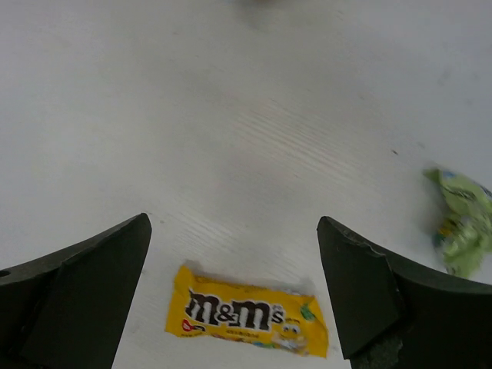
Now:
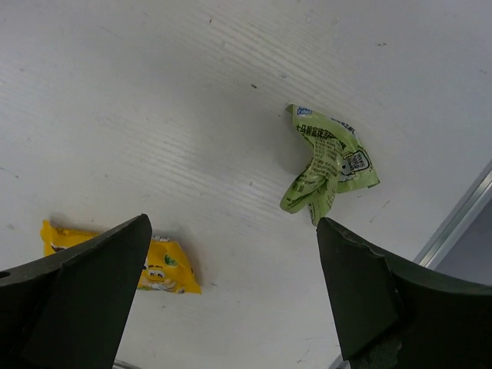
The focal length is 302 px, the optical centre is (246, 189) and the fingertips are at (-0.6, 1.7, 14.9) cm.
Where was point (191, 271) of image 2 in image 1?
[325, 329]
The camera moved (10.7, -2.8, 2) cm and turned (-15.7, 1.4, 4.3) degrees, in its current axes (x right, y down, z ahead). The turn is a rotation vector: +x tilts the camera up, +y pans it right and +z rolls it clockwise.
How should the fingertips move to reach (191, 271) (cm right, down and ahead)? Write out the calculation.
Match in image 1: (325, 329)
Lens distortion: small
With the camera's turn undone = (325, 329) rotated by (15.7, -1.4, -4.3) degrees = (318, 232)
Shift in x = 318 - 191 = 127 px
Pixels from centre = 318 - 246 = 72 px
Depth = (focal length · move right - pixels from centre · move ahead) / shift = (302 · 10.7 - 72 · 2) / 127 = (3231.4 - 144) / 127 = 3087.4 / 127 = 24.3 cm
Right of the camera = (x - centre x) · depth / focal length = (191 - 246) · 24.3 / 302 = -4.4 cm
Down from the camera = (y - centre y) · depth / focal length = (271 - 189) · 24.3 / 302 = 6.6 cm
From the fingertips = (right, down, depth) - fingertips = (-4.4, 6.6, 24.3) - (-0.6, 1.7, 14.9) = (-3.8, 4.9, 9.4) cm
Between the fingers? no
